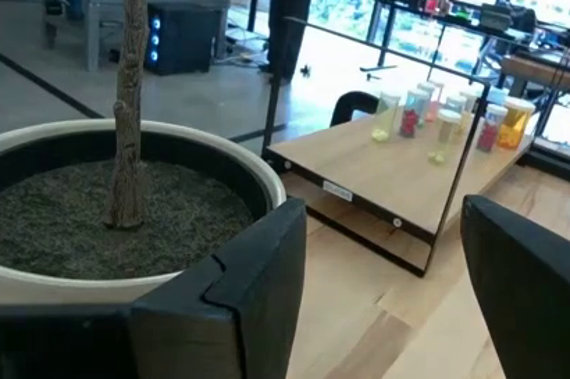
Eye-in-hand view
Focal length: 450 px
Hey, is the potted plant at pixel (54, 224) off to the left of your fingertips? Reply YES or NO.
=> YES
i'm wondering: would 3.6 cm forward leave the fingertips short of the potted plant at pixel (54, 224)? Reply YES or NO.
=> YES
Which way in the image should the gripper move, vertically, to back off from the potted plant at pixel (54, 224)? Reply with up or down.
=> up
